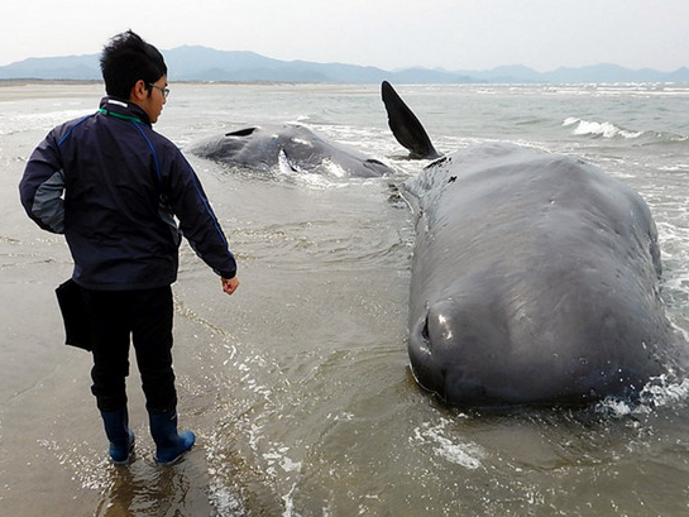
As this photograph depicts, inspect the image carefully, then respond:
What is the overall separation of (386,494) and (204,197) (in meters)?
1.49

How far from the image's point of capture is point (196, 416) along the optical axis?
3.09 m

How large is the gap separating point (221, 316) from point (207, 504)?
2012 mm

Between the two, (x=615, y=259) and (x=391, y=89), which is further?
(x=391, y=89)

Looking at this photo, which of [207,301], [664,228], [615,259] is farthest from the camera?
[664,228]

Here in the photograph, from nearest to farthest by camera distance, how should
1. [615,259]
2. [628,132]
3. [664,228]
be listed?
1. [615,259]
2. [664,228]
3. [628,132]

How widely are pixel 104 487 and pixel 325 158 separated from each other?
7.39 metres

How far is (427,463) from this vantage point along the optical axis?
106 inches

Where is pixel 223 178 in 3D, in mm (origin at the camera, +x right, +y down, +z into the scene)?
(-1840, -1208, 8964)

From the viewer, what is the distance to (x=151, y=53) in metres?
2.43

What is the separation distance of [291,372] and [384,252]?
8.34 ft

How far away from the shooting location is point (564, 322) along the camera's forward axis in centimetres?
294

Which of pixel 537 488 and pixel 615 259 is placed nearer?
pixel 537 488

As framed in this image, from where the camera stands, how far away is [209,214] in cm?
254

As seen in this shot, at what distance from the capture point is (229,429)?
298cm

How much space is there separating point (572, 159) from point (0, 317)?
4426 mm

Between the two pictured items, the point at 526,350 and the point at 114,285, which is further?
the point at 526,350

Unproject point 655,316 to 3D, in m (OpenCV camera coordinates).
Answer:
(1.77, 0.33, 3.32)

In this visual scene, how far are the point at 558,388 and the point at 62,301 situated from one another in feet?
7.65

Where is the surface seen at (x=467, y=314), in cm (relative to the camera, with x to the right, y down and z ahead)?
(64, 29, 307)

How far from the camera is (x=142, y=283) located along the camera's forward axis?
2.48m

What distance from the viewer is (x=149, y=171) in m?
2.42

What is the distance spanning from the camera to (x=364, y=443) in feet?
9.40
